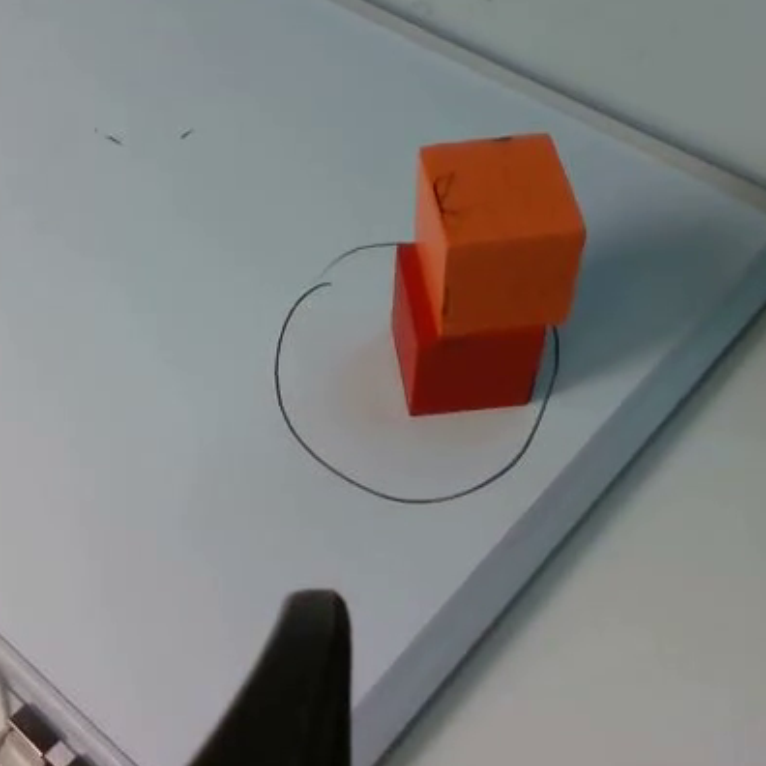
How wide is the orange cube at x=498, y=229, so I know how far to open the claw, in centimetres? I'd put it at 6.4 cm.
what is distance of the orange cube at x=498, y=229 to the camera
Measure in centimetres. Roughly 41.3 cm.
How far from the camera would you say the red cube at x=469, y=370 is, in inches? It's 18.3 in away.
